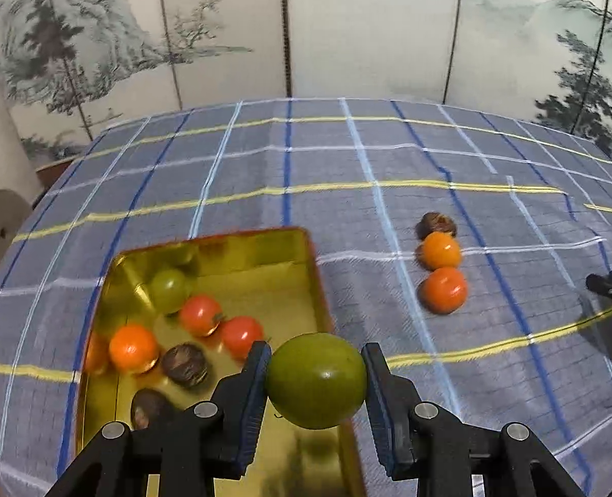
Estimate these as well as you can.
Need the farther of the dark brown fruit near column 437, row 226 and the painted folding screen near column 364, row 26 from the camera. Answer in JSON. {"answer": "painted folding screen"}
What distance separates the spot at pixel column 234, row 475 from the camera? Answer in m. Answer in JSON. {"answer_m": 0.060}
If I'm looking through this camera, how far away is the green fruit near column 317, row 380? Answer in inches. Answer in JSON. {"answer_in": 3.8}
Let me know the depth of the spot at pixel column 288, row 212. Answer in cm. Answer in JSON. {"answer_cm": 33.9}
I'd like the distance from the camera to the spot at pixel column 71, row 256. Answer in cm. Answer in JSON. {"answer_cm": 30.7}
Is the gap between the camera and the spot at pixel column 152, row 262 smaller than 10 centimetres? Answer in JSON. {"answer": false}
